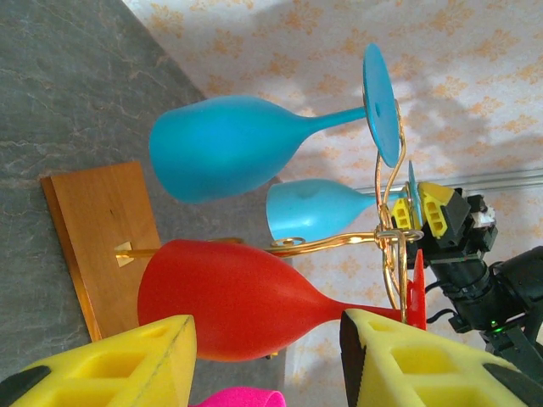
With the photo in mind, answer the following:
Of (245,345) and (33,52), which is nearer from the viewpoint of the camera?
(245,345)

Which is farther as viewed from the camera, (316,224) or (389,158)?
(316,224)

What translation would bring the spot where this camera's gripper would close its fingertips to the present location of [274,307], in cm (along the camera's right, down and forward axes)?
(0.3, 2.6, 10.3)

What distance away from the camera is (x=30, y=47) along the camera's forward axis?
1.115ft

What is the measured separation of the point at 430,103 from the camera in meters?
0.60

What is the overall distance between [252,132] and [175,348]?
17.7cm

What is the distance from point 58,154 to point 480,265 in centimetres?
49.1

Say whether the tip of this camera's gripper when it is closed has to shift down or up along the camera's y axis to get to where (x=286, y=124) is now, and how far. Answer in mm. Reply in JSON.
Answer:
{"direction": "up", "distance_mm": 90}

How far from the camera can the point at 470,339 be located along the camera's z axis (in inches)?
28.97

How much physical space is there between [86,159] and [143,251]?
0.13 metres

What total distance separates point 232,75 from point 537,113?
0.55m

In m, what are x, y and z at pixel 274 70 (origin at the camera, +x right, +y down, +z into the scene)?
(0.012, -0.225, 0.562)

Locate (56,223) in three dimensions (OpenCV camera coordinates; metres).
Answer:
(-0.217, 0.020, 0.341)

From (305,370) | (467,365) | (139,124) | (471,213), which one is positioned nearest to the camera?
(467,365)

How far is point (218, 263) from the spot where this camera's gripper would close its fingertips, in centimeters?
12.0

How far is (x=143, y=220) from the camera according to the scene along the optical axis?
43.0cm

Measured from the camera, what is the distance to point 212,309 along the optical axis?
0.648 feet

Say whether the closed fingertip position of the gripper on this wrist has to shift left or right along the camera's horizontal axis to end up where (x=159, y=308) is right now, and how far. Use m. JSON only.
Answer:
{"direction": "left", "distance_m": 0.068}

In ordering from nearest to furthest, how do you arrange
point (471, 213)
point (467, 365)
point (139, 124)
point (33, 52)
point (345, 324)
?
point (467, 365)
point (345, 324)
point (33, 52)
point (471, 213)
point (139, 124)

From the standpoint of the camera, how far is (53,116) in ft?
1.17

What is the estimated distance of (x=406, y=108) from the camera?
62.1cm

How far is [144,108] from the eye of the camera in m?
0.48

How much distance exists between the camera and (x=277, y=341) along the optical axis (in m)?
0.20

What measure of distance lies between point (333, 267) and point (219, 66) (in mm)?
594

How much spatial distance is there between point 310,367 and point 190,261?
743mm

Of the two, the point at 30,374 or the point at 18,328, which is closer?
the point at 30,374

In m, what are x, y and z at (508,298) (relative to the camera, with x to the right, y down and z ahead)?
(0.291, 0.113, 0.399)
